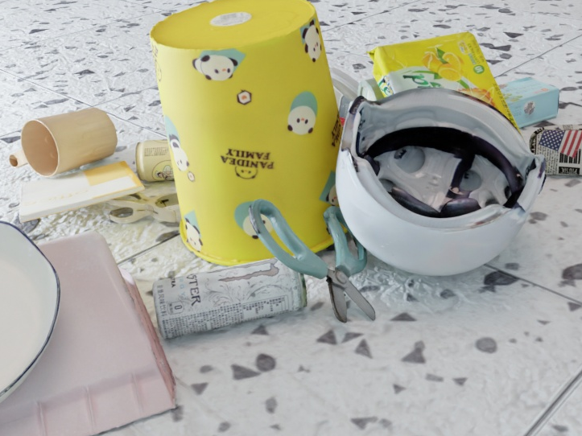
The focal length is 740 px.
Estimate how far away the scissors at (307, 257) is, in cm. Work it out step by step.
Edges: (255, 200), (375, 318)
Physical span across the view ≈ 17.3 cm
Span in the image = √((375 − 255)² + (318 − 200)²) = 168 px
Depth = focal length × physical span / span in the image = 740 × 17.3 / 168 = 76.2 cm
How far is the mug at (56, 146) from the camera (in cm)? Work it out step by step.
Edges: (9, 158), (117, 136)
Physical span across the view ≈ 16.1 cm
Span in the image = √((117 − 9)² + (158 − 136)²) = 110 px
Depth = focal length × physical span / span in the image = 740 × 16.1 / 110 = 108.3 cm
